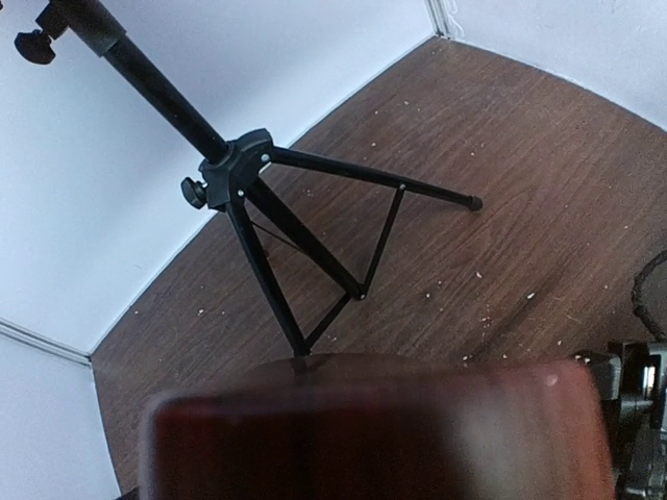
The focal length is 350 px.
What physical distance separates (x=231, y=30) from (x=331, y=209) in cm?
36.6

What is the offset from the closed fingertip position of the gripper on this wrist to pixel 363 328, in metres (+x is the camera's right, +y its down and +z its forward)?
(0.025, 0.032, 0.343)

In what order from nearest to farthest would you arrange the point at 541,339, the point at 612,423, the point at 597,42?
the point at 612,423
the point at 541,339
the point at 597,42

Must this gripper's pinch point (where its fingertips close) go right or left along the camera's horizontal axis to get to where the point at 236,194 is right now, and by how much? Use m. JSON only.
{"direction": "left", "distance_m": 0.074}

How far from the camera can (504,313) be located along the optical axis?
0.369m

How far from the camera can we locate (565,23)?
435mm

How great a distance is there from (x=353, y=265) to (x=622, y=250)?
35.7 cm

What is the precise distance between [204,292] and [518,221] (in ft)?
1.682

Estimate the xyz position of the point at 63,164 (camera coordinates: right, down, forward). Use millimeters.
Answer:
(-490, -170, 465)

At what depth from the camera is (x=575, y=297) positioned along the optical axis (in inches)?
13.30

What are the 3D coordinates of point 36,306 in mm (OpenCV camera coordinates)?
(-665, 100, 561)

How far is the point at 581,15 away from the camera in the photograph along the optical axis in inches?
15.51

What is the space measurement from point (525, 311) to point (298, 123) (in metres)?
0.552

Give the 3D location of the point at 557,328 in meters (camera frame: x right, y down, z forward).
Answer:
(0.237, 0.075, 0.334)

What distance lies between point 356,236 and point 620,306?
36.2cm

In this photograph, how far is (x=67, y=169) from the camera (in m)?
0.475

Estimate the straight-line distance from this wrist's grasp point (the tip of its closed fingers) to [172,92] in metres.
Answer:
0.208

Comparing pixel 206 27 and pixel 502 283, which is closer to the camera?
pixel 502 283

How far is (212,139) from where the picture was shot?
215mm

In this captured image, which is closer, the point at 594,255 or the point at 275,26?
the point at 594,255

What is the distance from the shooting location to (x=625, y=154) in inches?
14.70

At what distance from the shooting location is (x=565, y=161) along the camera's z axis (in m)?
0.413

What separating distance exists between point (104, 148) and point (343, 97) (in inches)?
18.90

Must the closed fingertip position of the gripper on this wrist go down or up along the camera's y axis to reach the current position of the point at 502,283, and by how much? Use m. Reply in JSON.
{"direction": "up", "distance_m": 0.026}

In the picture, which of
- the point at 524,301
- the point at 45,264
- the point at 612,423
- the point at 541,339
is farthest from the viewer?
the point at 45,264

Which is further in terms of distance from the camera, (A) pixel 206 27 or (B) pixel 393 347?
(A) pixel 206 27

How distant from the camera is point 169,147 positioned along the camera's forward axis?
0.567 meters
